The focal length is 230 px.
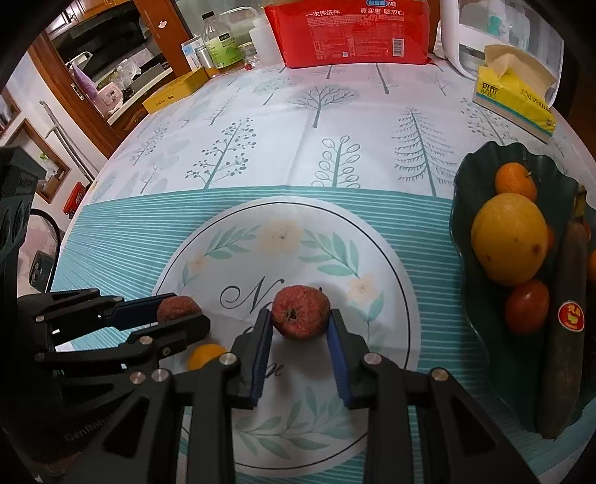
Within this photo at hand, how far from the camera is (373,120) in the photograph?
202mm

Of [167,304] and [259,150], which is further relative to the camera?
[259,150]

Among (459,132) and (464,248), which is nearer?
(464,248)

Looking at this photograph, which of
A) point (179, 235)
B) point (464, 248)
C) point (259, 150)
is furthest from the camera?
point (259, 150)

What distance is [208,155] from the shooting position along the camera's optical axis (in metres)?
0.235

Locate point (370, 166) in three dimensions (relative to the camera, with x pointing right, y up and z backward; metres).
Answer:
(0.059, 0.074, -0.173)

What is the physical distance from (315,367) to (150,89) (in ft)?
5.801

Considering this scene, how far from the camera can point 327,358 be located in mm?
119

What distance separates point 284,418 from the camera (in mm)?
108

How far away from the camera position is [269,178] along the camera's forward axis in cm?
19.1

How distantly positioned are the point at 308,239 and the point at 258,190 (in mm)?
68

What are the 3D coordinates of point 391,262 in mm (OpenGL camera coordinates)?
(58, -4, -135)

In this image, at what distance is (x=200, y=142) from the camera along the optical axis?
0.257 meters

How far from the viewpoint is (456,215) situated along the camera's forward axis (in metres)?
0.111

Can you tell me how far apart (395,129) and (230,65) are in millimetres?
483

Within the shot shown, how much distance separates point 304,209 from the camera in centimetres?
16.8

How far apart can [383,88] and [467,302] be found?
293mm

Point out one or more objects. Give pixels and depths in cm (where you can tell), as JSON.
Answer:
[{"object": "dark green dish", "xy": [473, 178], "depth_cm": 12.3}, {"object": "large yellow fruit", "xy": [508, 238]}, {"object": "yellow tissue box", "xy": [517, 100]}, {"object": "small tangerine", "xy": [515, 182]}, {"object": "red tomato", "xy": [526, 305]}, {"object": "red package", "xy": [354, 33]}]
